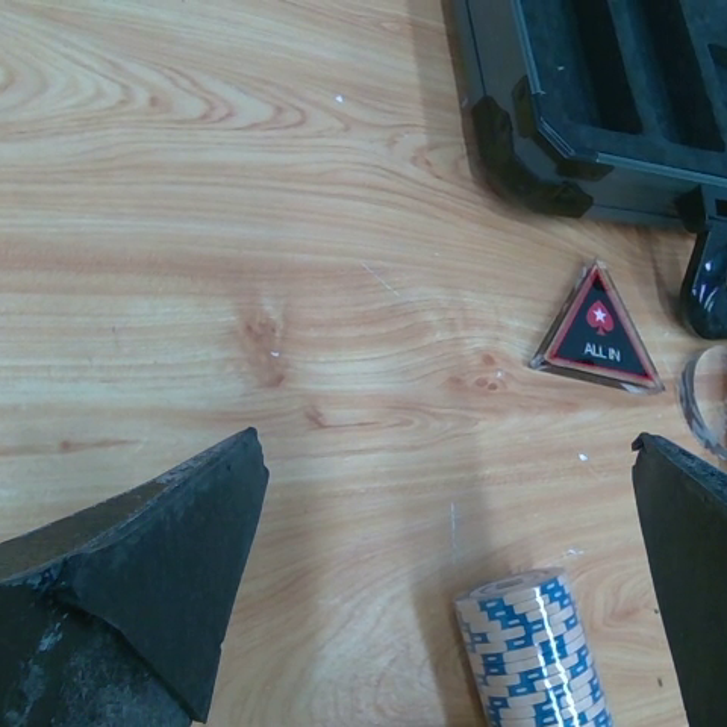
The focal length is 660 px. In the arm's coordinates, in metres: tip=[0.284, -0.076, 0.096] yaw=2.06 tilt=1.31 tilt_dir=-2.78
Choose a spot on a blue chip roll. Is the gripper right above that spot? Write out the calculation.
Blue chip roll: pixel (527, 644)
Spot straight below the gripper: (335, 507)
Error right in the image ~ 0.054 m
Error up in the image ~ -0.043 m
Image right, in the arm's axes = (cos(yaw), sin(yaw)) = (cos(2.06), sin(2.06)) = (-0.470, 0.883)
Image up, in the arm's axes = (-sin(yaw), cos(yaw)) = (-0.883, -0.470)
Move = error right * image right + error up * image up = 0.054 * (-0.470, 0.883) + (-0.043) * (-0.883, -0.470) = (0.013, 0.068) m
Target = tip + move = (0.284, -0.076) + (0.013, 0.068) = (0.297, -0.008) m
Length of the move = sqrt(0.013**2 + 0.068**2) = 0.069 m
Lined up (within 0.02 m)? 0.069 >= 0.02, so no
